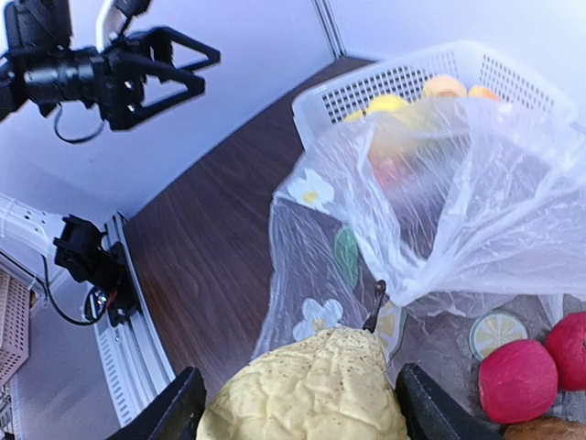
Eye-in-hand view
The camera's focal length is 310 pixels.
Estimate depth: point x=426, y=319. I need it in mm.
301
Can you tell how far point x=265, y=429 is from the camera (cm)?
6.4
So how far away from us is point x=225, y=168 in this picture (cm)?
60.1
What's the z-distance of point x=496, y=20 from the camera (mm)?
381
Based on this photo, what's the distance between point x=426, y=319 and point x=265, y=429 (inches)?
11.2
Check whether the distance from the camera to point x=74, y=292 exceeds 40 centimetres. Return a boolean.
true
